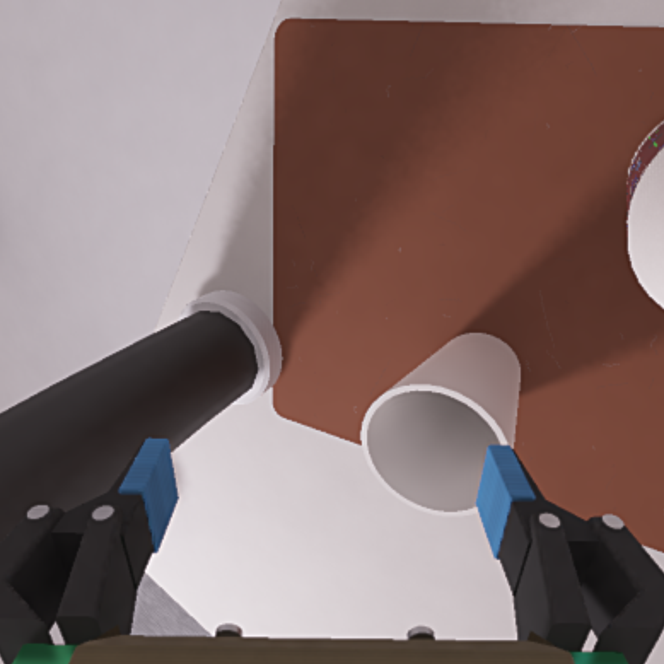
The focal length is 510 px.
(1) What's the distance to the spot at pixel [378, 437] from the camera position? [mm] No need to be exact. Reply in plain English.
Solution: From where the picture was taken, the spot at pixel [378, 437] is about 264 mm away.
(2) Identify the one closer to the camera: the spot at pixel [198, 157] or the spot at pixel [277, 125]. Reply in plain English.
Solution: Between the spot at pixel [198, 157] and the spot at pixel [277, 125], the one more in the foreground is the spot at pixel [277, 125].
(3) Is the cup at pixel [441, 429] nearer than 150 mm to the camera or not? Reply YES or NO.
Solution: NO
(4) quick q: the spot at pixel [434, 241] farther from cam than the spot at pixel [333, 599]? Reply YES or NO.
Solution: NO
